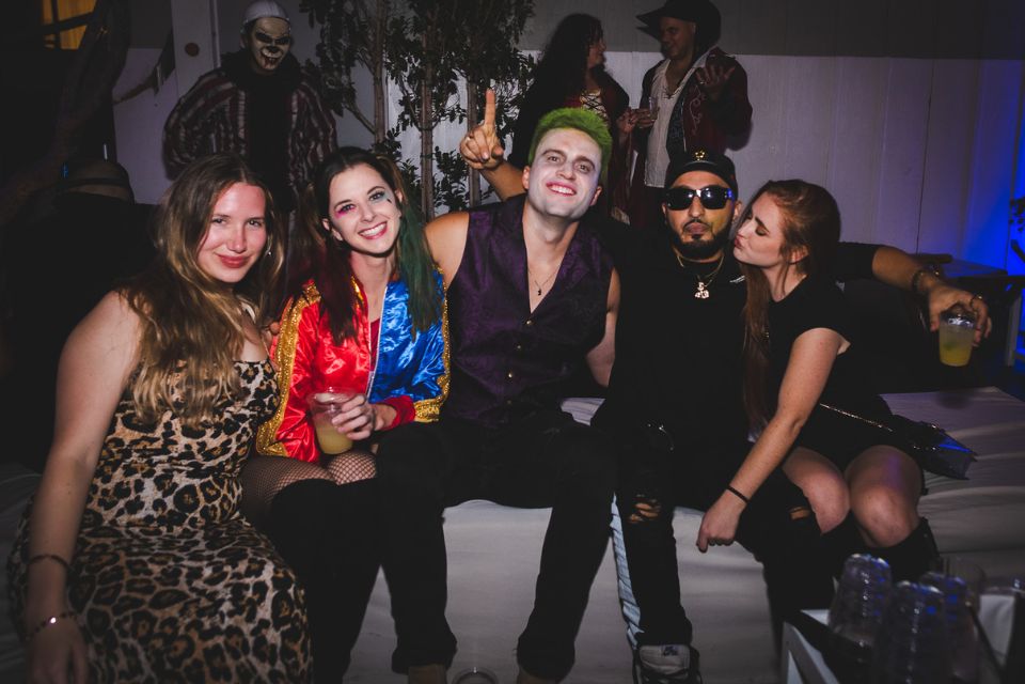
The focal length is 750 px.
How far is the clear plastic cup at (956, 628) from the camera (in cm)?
119.8
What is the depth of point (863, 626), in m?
1.278
